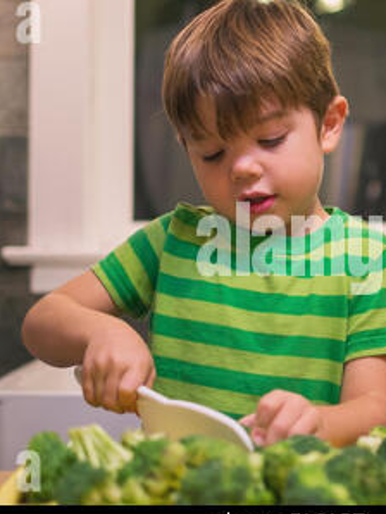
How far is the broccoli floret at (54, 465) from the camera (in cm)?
49.4
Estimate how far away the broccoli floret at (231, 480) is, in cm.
39.4
